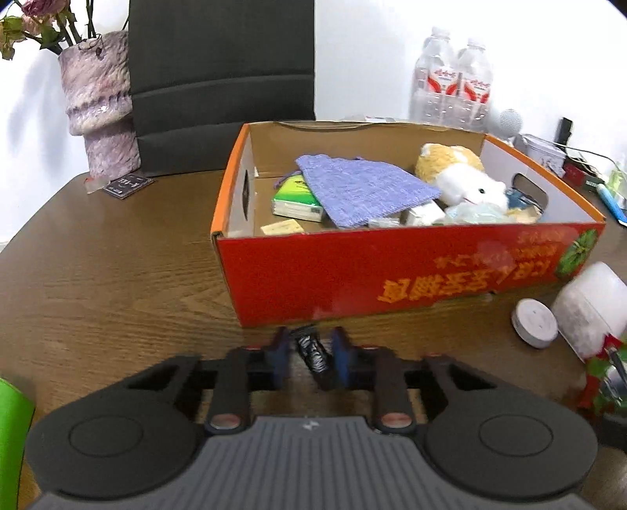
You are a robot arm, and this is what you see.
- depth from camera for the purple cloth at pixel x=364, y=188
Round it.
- approx. 0.25 m
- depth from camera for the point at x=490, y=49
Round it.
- approx. 0.35 m
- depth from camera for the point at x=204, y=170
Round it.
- approx. 0.37 m
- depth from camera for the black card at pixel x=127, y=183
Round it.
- approx. 0.35 m
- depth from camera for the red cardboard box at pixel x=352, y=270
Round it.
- approx. 0.15 m
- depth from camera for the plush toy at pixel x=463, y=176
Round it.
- approx. 0.25 m
